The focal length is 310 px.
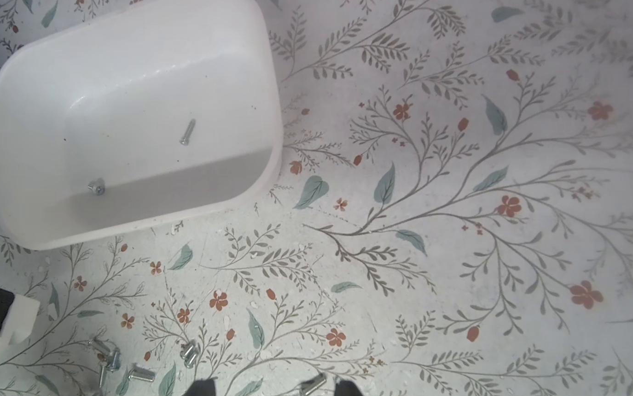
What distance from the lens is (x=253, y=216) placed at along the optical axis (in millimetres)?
272

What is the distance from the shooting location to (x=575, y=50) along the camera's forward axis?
0.911ft

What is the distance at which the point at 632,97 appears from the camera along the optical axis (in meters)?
0.269

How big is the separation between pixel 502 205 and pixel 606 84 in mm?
111

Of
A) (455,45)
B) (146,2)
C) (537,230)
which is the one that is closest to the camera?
(146,2)

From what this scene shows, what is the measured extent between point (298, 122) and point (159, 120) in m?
0.136

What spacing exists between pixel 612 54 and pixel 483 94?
0.298ft

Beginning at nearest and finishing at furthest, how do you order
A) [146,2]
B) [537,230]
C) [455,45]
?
[146,2] → [537,230] → [455,45]

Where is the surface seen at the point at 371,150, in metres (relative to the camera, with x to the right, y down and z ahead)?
(0.044, -0.037, 0.275)

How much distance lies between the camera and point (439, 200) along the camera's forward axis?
0.266 m

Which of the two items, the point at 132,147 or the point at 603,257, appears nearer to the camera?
the point at 603,257

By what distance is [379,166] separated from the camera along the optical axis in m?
0.272

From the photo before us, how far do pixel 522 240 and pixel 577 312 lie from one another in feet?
0.191

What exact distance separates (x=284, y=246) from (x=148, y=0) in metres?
0.211

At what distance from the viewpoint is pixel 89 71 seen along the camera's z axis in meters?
0.272

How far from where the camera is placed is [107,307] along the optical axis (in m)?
0.267

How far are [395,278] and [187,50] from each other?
26.2cm

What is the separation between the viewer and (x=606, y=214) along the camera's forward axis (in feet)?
0.845

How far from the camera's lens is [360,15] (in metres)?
0.294

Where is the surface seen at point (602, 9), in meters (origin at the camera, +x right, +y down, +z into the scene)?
(0.213, -0.131, 0.281)

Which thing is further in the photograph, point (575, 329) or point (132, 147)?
point (132, 147)

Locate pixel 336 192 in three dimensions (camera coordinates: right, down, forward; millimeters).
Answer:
(15, -3, 271)
